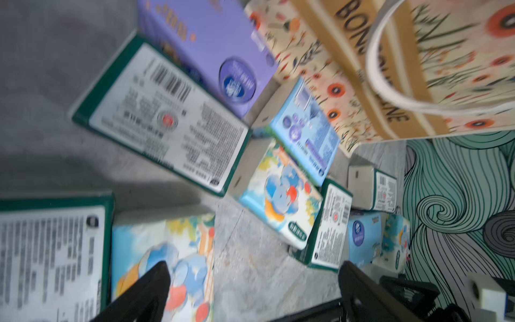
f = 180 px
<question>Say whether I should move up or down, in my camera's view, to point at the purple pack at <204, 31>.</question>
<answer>up</answer>
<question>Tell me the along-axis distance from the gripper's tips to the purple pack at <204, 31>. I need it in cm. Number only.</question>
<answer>16.6</answer>
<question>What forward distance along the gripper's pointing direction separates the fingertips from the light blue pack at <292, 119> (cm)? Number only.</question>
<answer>19.8</answer>
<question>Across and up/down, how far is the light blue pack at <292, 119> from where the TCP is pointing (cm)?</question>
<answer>right 5.6, up 2.5</answer>
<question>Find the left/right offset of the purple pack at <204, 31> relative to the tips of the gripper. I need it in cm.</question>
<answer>left 5.2</answer>
